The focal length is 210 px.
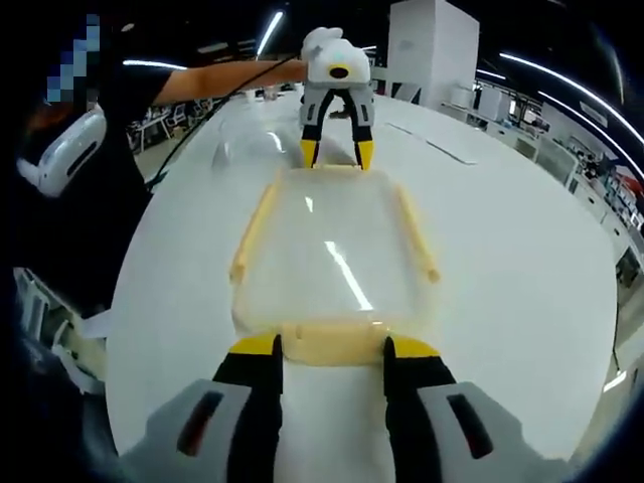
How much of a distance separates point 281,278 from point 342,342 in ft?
0.223

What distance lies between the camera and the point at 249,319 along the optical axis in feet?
0.434

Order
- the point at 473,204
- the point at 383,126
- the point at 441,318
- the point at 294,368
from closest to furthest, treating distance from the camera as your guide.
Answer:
the point at 294,368 → the point at 441,318 → the point at 473,204 → the point at 383,126

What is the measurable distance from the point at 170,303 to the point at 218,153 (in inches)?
13.89

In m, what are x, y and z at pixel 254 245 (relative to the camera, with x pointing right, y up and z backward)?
(-0.070, 0.001, -0.180)

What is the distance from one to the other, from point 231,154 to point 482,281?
0.442m

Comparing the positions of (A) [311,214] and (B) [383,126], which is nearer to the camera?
(A) [311,214]

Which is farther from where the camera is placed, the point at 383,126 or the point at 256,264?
the point at 383,126

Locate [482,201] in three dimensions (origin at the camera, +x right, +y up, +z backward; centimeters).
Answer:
(22.0, 6.5, -25.4)

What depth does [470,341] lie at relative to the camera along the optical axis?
0.118m

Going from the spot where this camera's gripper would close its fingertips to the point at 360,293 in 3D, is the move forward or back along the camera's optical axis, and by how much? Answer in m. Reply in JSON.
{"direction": "forward", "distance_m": 0.022}

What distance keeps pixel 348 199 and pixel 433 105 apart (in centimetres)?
310.1

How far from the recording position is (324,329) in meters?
0.126

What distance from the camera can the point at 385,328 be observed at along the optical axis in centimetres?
12.9

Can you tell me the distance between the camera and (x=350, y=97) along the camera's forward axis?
23.7 cm

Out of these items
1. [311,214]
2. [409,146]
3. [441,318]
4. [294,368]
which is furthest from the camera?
[409,146]

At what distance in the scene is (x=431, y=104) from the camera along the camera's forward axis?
2239mm

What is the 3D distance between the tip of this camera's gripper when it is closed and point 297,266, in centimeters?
6.8

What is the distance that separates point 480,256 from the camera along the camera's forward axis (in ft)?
0.581

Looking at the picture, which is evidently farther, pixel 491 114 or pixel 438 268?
pixel 491 114

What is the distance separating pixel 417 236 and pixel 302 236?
0.347 ft

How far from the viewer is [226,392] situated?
0.173ft

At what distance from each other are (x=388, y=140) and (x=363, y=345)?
0.427 meters

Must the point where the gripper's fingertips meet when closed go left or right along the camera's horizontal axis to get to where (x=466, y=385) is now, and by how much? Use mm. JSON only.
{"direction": "right", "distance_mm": 38}

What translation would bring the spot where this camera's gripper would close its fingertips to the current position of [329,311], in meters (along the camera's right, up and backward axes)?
(-0.014, 0.011, -0.011)

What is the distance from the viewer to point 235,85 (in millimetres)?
271

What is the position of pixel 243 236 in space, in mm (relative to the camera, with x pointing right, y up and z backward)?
(-86, 9, -190)
